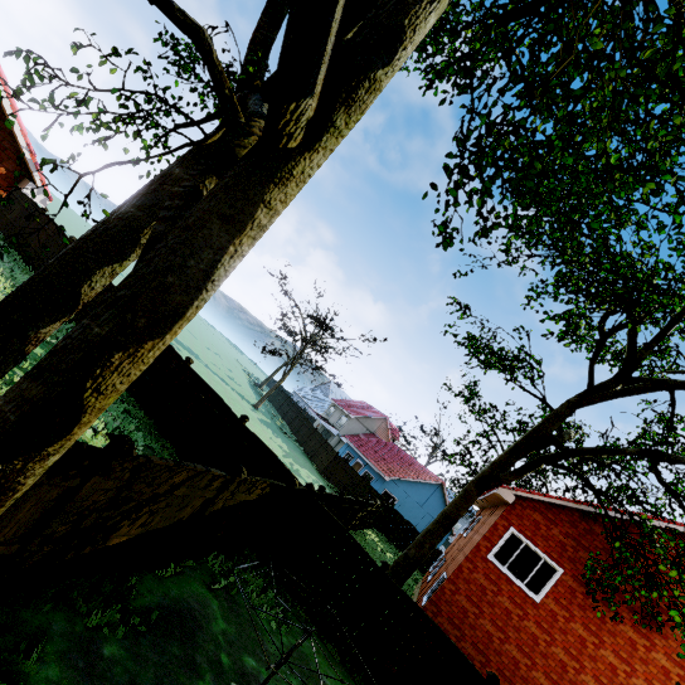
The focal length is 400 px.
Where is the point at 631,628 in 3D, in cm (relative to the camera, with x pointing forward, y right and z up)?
(1280, 917, -916)

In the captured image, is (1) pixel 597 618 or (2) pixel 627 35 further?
(1) pixel 597 618

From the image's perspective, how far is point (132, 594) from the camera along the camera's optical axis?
6.12 m

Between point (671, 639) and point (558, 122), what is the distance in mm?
16024

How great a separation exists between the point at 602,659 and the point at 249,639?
39.1 ft

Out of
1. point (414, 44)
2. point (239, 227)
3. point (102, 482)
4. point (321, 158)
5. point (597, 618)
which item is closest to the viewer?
point (239, 227)

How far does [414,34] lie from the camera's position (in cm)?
260

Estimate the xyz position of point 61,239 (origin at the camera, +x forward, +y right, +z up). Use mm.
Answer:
(18809, -13422, 4836)

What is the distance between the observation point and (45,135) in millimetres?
4599

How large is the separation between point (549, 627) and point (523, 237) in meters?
13.6

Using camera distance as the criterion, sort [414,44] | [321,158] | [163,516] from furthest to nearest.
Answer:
[163,516]
[414,44]
[321,158]

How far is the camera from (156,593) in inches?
269

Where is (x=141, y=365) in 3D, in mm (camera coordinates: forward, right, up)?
(2072, -1066, -127)

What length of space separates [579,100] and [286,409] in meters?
48.8

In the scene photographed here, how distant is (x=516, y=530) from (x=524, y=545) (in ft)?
1.85

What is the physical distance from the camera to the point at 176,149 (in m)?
5.39

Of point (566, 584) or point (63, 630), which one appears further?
point (566, 584)

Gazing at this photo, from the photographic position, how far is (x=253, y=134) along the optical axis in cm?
291

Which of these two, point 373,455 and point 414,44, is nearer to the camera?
point 414,44

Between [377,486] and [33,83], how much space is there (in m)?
36.1

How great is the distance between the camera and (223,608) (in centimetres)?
796

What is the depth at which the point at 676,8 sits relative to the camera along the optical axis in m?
4.00

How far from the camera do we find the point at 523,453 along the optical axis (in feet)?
42.4
